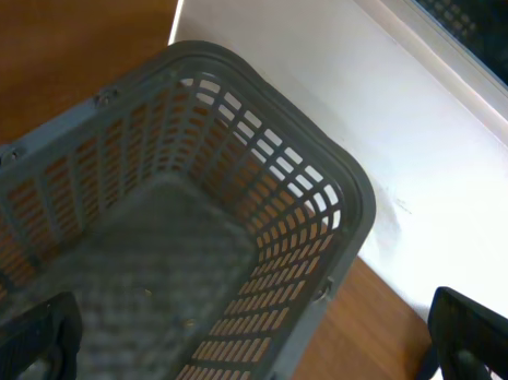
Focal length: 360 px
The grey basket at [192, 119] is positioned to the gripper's left.
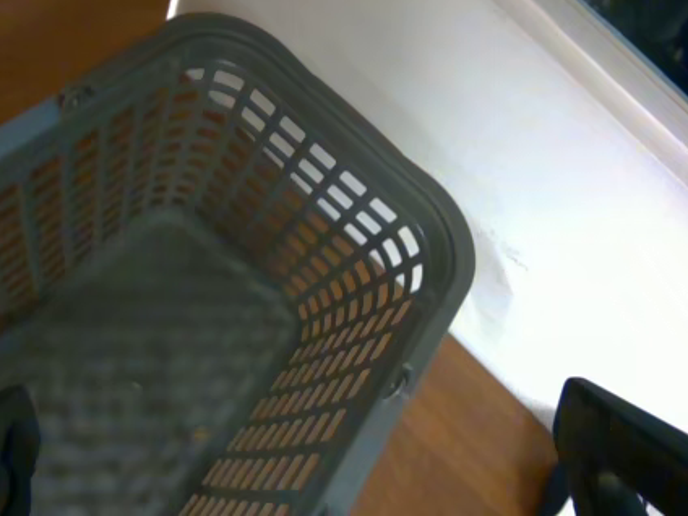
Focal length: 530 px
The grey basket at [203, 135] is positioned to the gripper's left.
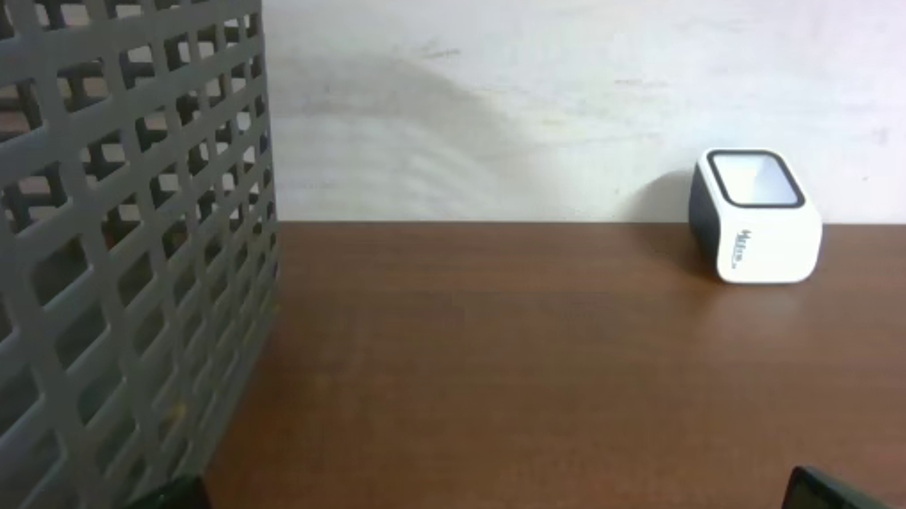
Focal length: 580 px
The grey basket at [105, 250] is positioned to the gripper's left.
